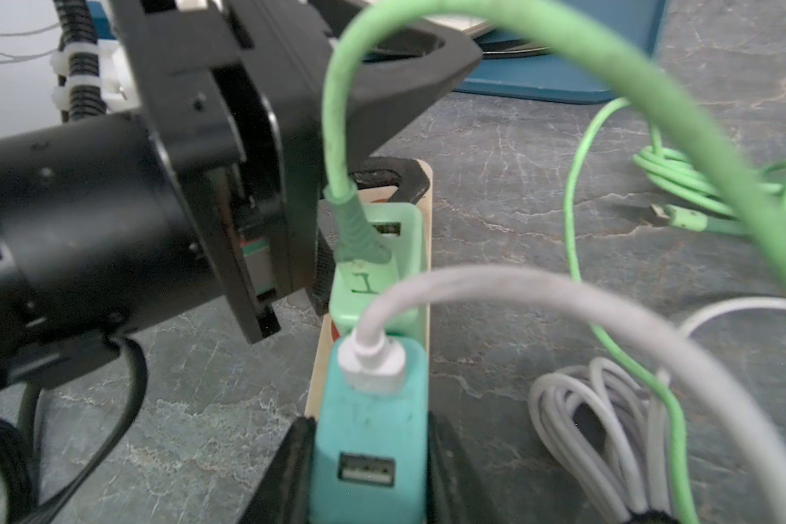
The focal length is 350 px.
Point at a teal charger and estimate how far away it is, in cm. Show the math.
Location: (365, 475)
Endpoints: (316, 433), (427, 441)
Span in pixels = √((427 - 316)² + (441 - 433)²) = 111 px
True span ≈ 2.4 cm
Depth = focal length × true span / span in pixels = 350 × 2.4 / 111 = 7.6 cm
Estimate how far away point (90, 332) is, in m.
0.083
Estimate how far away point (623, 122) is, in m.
0.212
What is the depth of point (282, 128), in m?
0.064
